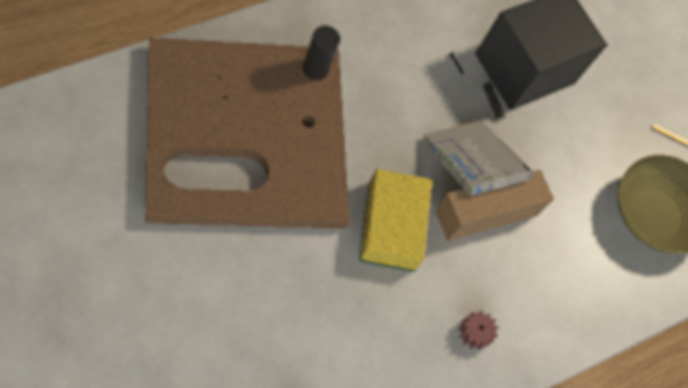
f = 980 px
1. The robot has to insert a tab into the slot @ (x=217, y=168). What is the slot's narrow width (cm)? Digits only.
4.6
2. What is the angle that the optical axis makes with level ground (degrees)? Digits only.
63
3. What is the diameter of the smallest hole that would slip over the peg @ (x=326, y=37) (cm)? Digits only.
2.9
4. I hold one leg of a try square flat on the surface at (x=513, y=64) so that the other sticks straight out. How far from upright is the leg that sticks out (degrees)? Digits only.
90
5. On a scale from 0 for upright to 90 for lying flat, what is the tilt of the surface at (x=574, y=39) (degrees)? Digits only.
90
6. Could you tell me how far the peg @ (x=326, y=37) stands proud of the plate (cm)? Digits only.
6.0
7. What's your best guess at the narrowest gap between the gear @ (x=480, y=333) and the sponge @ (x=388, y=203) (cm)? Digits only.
6.8
